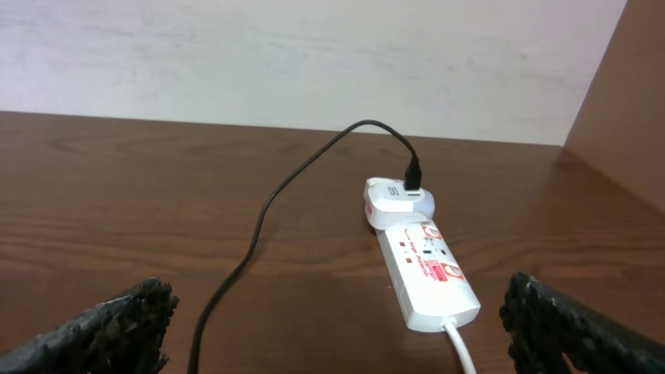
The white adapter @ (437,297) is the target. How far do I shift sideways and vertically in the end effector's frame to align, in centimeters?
right: 8.9, down: 12.9

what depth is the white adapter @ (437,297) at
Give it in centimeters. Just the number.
27.9

